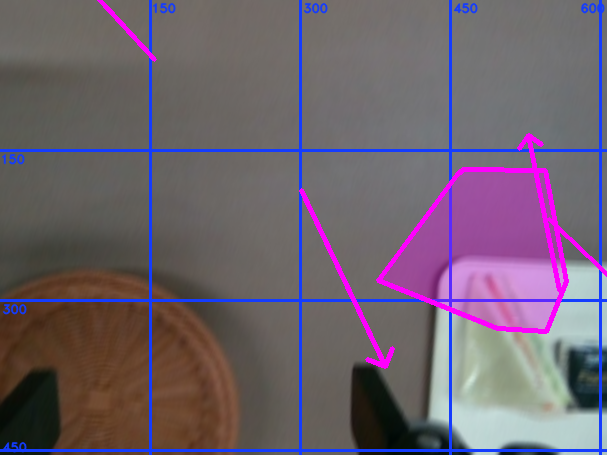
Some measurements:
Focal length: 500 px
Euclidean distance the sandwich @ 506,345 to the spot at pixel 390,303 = 13cm
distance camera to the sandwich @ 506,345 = 54cm
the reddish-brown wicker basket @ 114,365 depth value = 53cm
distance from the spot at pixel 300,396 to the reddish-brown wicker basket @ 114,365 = 21cm
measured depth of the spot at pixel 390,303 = 58cm
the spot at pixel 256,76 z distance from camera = 54cm
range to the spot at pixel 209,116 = 54cm
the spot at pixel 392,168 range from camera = 56cm
